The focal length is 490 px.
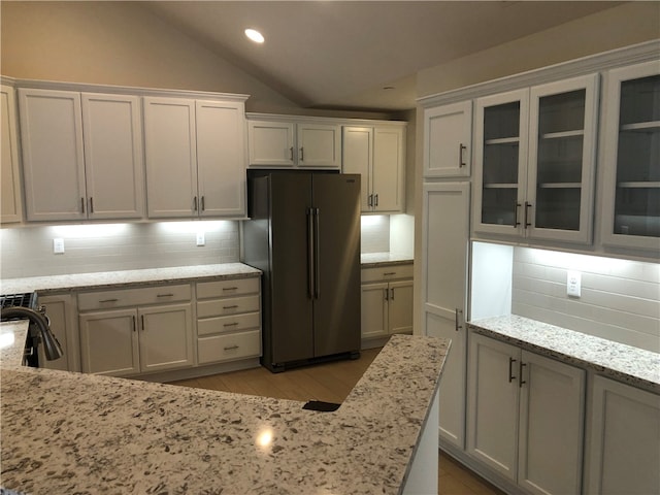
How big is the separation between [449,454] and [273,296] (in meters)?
1.94

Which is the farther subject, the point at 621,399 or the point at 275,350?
the point at 275,350

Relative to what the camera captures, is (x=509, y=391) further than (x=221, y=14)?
No

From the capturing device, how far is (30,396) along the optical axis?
3.67 feet

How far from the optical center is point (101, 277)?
4.07 meters

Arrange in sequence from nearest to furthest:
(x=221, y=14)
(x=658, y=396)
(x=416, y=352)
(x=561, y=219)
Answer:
(x=416, y=352) → (x=658, y=396) → (x=561, y=219) → (x=221, y=14)

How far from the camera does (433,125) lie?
299 cm

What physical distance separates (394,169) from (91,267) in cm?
311

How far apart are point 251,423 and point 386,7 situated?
270 centimetres

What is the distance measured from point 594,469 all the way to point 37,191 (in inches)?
159

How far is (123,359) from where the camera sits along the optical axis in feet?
13.0

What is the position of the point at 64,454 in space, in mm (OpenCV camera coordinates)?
(-466, 363, 863)

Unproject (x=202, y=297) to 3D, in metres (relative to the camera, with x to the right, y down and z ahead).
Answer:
(-1.09, 0.43, 4.21)

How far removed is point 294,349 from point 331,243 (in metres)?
1.01

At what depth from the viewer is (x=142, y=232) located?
4.46 meters

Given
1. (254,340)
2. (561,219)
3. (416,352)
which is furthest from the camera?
(254,340)

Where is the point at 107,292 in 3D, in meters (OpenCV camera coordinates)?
(-1.74, 0.35, 3.86)

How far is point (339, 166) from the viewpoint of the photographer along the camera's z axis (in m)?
5.03

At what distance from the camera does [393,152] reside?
5.26 m

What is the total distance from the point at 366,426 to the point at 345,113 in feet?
15.7

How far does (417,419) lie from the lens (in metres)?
1.02

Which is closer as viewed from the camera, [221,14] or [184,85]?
[221,14]

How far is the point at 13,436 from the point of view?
0.92 m
